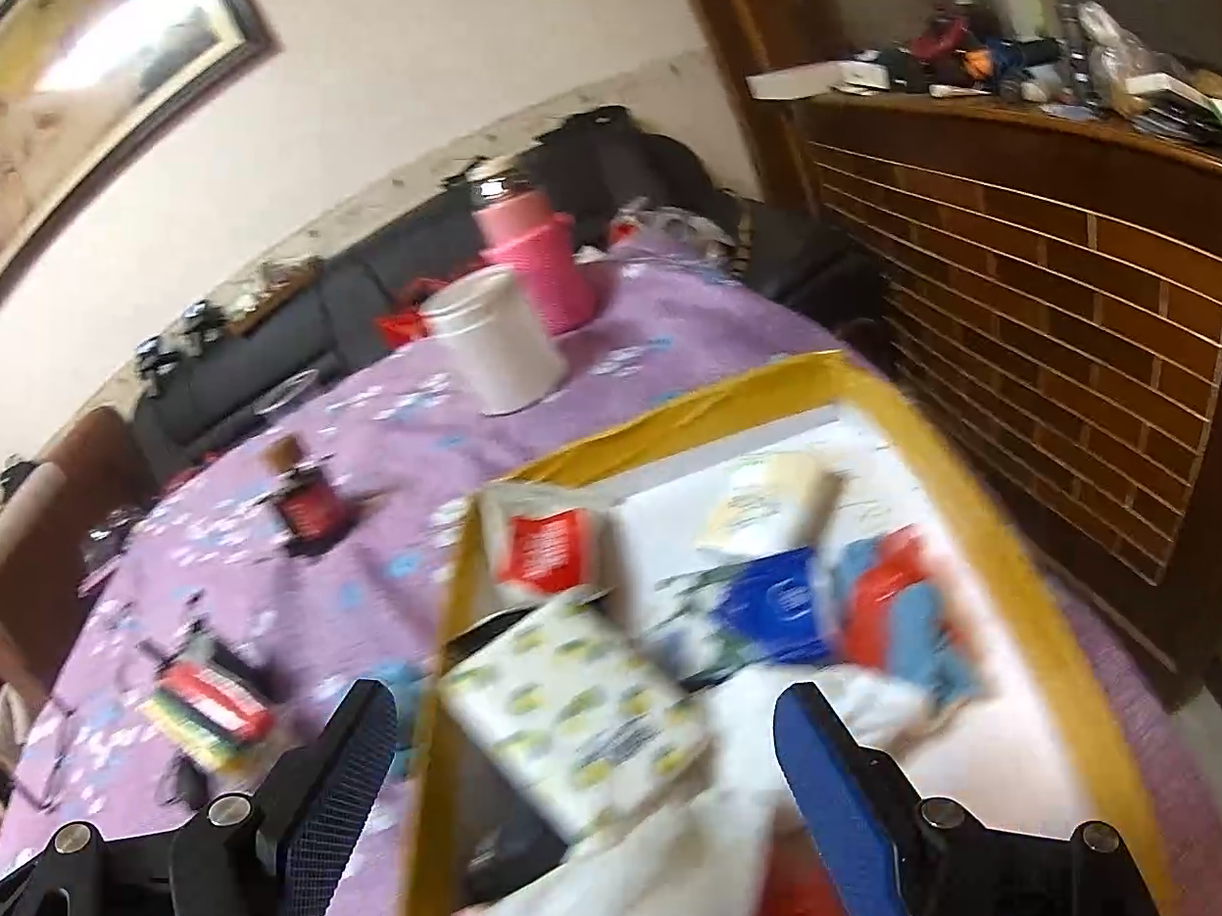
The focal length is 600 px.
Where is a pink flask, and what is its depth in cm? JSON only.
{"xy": [534, 257], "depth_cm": 52.4}
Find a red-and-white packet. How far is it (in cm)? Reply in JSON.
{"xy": [544, 541], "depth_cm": 30.1}
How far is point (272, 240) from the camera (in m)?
1.505
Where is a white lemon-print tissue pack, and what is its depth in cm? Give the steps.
Position in the image: (573, 712)
Endpoints: (508, 778), (641, 653)
Apparent span = sqrt((641 - 508)^2 + (778 - 653)^2) = 183 px
True span ≈ 6.0 cm
Distance from the camera = focal length * true span / apparent span = 600 * 6.0 / 183 = 19.7 cm
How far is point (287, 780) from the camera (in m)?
0.079
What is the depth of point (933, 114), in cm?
61.5
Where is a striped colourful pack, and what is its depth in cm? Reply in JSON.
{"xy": [211, 707], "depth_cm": 28.2}
